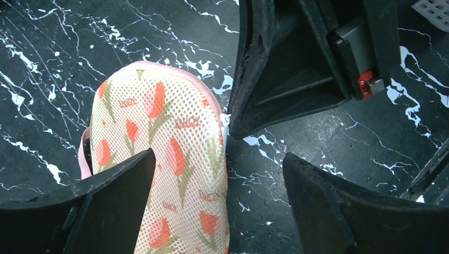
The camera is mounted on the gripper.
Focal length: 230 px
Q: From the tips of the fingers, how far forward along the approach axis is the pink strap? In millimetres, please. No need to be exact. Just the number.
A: 40
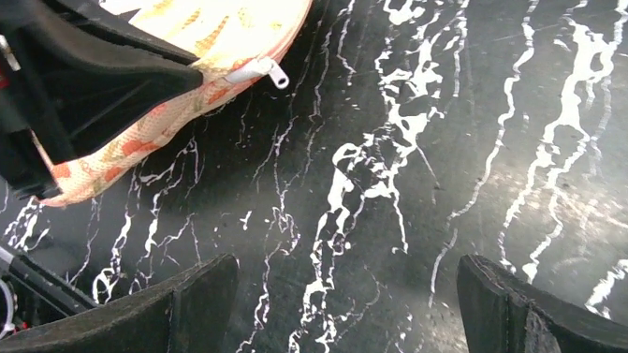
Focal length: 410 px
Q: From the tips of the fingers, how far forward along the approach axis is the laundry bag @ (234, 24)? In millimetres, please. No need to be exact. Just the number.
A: 145
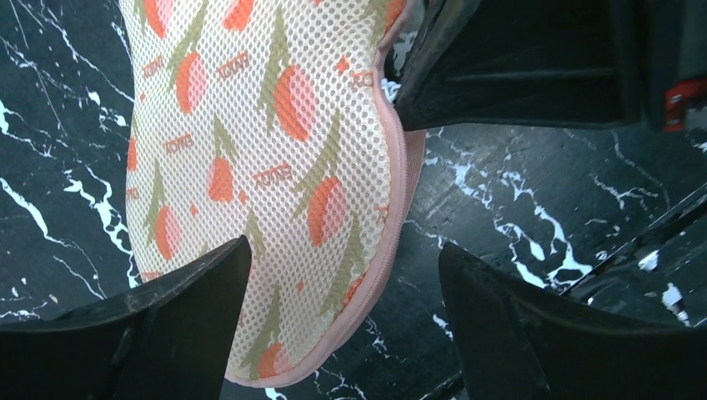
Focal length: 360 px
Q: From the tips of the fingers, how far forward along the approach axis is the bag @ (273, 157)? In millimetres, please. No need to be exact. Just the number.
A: 38
